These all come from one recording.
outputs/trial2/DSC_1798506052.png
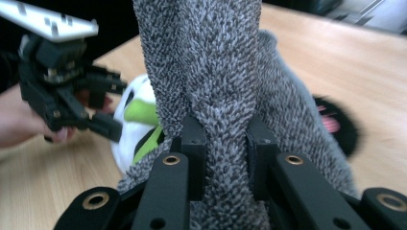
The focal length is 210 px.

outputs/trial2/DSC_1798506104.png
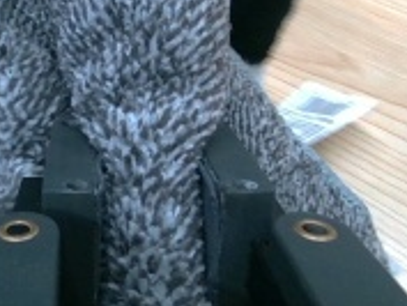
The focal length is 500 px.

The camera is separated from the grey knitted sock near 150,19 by 3.2 inches.
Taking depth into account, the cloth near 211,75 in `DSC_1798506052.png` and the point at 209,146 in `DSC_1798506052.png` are 1.1 inches apart.
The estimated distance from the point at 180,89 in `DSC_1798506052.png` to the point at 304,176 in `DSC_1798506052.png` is 2.4 inches.
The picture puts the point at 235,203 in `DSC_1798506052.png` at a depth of 3.0 inches.
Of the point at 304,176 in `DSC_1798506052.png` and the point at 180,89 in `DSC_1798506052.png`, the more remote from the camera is the point at 180,89 in `DSC_1798506052.png`.
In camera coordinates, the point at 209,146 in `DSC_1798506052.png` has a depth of 3.2 inches.
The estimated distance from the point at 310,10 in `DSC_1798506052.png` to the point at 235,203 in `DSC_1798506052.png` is 63.5 inches.
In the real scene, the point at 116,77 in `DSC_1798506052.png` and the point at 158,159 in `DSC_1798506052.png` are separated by 9.1 inches, point to point.
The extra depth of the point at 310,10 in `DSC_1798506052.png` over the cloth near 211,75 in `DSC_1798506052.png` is 49.8 inches.
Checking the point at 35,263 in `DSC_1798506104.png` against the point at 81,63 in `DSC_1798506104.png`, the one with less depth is the point at 35,263 in `DSC_1798506104.png`.
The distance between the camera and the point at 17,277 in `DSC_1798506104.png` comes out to 2.3 inches.
